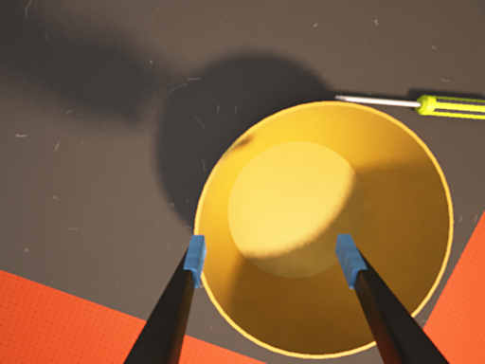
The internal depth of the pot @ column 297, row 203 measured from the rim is 7.9 centimeters.
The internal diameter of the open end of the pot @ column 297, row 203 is 17.9 centimeters.
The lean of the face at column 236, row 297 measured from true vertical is 11 deg.
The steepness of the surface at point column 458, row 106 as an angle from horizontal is 7 deg.
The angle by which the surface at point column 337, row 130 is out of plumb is 19 deg.
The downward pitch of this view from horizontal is 82 deg.
